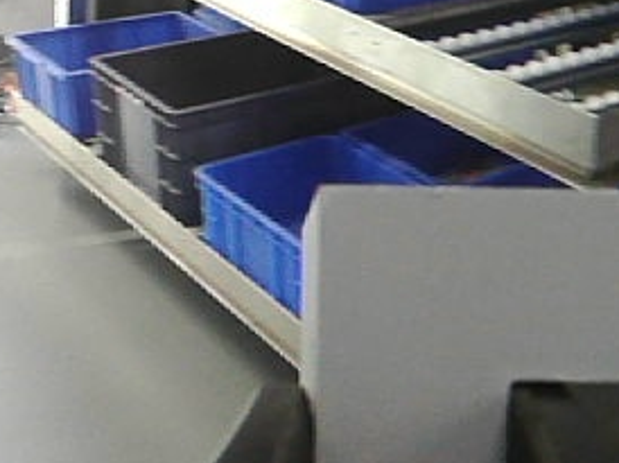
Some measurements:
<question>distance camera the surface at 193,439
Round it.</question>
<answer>Roughly 197 cm.</answer>
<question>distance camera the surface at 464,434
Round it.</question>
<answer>Roughly 13 cm.</answer>
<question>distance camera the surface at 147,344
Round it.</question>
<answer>Roughly 224 cm.</answer>
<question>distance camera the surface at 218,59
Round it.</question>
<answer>Roughly 246 cm.</answer>
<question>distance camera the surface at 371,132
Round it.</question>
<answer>Roughly 227 cm.</answer>
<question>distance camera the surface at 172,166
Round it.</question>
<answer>Roughly 218 cm.</answer>
